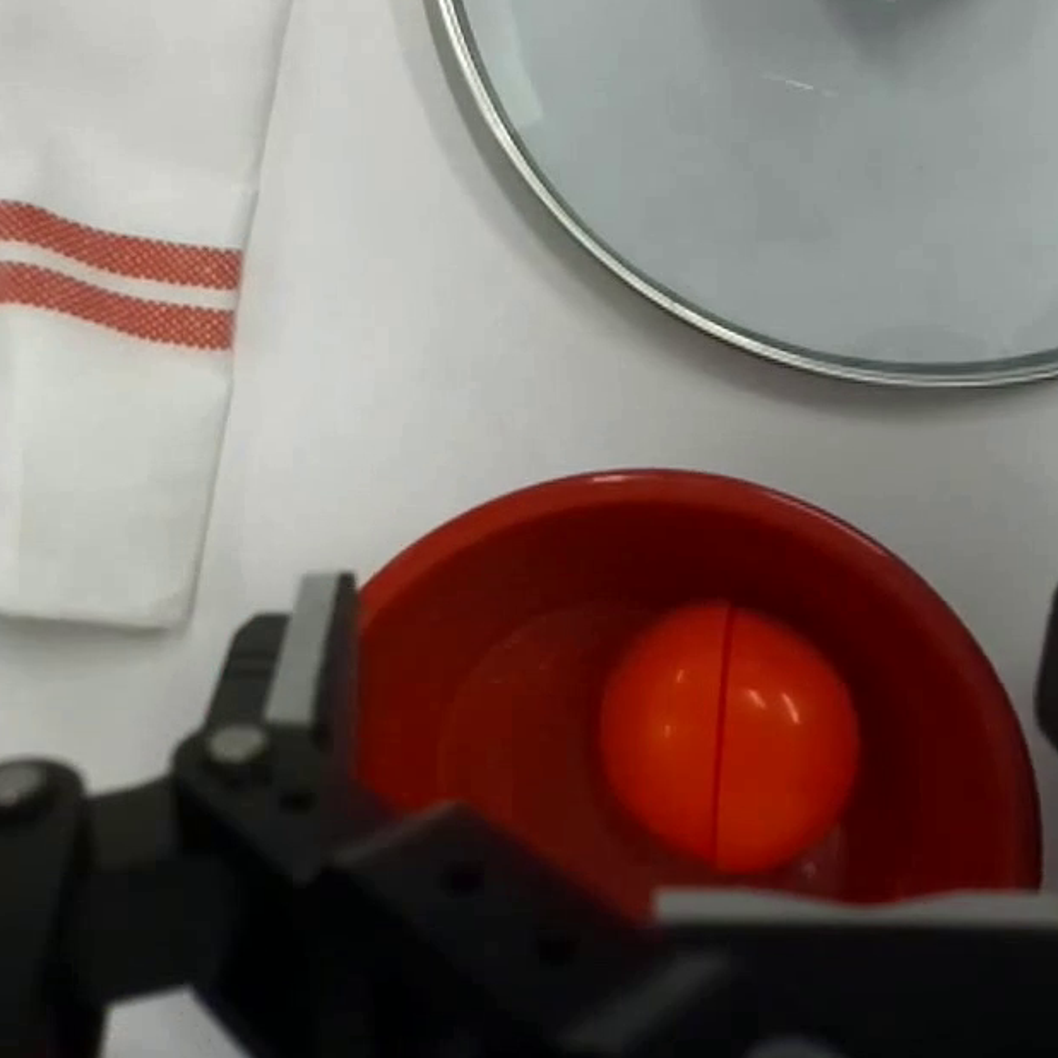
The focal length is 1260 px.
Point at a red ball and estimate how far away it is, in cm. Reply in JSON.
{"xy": [726, 737], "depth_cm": 27.0}
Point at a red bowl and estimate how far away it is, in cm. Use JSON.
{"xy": [505, 608], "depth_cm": 30.1}
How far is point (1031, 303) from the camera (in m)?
0.301
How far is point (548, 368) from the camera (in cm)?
31.0
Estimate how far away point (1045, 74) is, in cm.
29.7
